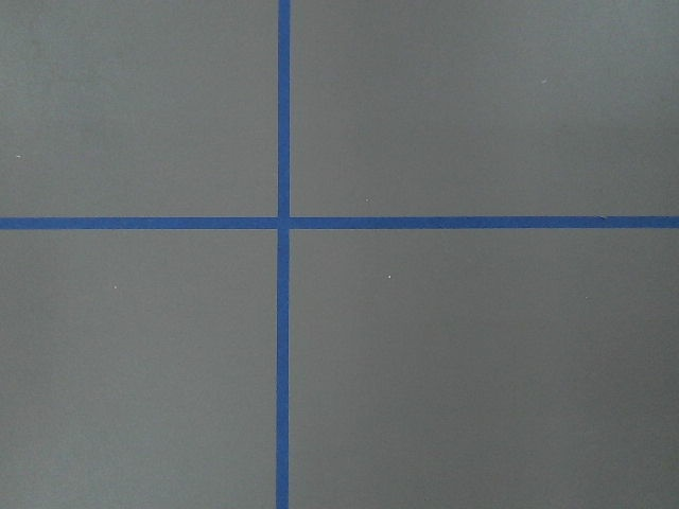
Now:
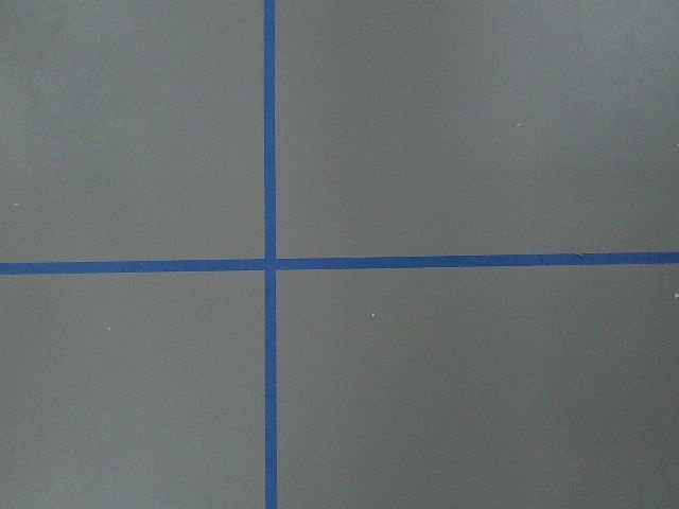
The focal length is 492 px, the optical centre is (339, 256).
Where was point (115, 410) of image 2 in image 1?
[120, 372]
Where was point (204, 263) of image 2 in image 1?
[214, 220]
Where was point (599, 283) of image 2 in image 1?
[624, 247]
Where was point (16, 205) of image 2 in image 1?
[17, 157]
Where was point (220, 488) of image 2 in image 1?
[228, 453]
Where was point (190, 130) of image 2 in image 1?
[200, 82]
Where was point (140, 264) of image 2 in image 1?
[147, 221]
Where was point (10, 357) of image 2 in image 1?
[10, 316]
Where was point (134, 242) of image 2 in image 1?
[141, 197]
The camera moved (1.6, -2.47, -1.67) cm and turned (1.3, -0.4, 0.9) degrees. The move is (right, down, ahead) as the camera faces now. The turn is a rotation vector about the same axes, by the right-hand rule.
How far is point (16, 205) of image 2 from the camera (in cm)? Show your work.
Match in image 1: (17, 157)
Lens distortion: small
Corrected for the turn = (17, 157) rotated by (-1.3, 0.4, -0.9) degrees = (22, 174)
Shift in y = 174 − 205 = -31 px
Pixels from centre = 174 − 256 = -82 px
Depth = (focal length × move down − pixels from centre × move ahead) ÷ shift = (492 × (-2.47) − (-82) × (-1.67)) ÷ (-31) = (-1215.24 − 136.94) ÷ (-31) = -1352.18 ÷ (-31) = 43.6 cm
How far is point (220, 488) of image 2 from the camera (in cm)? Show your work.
Match in image 1: (228, 453)
Lens distortion: small
Corrected for the turn = (228, 453) rotated by (-1.3, 0.4, -0.9) degrees = (234, 467)
Shift in y = 467 − 488 = -21 px
Pixels from centre = 467 − 256 = 211 px
Depth = (focal length × move down − pixels from centre × move ahead) ÷ shift = (492 × (-2.47) − 211 × (-1.67)) ÷ (-21) = (-1215.24 − (-352.37)) ÷ (-21) = -862.87 ÷ (-21) = 41.1 cm
